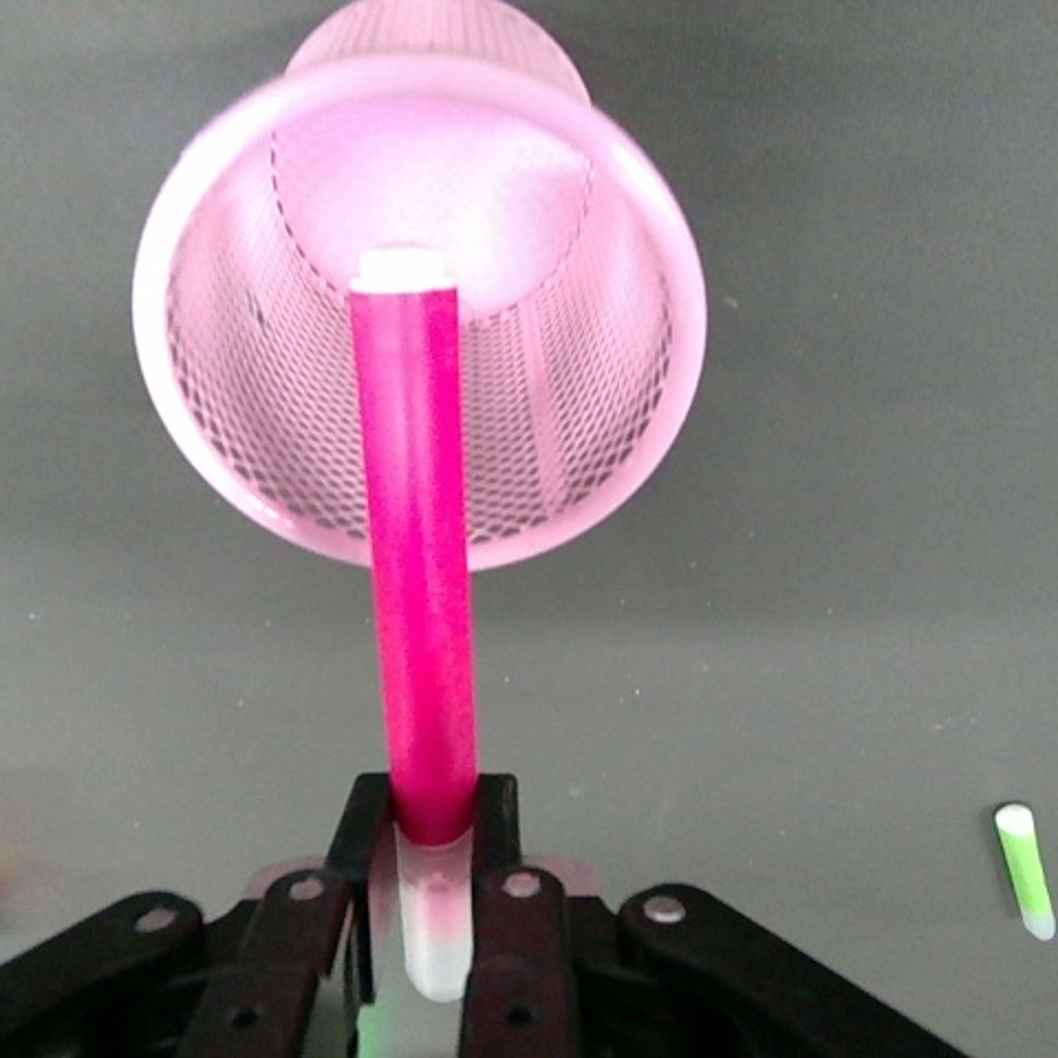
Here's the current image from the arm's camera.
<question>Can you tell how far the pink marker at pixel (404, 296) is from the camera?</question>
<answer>11.4 centimeters.</answer>
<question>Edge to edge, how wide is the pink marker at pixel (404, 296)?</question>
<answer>1.4 centimeters.</answer>
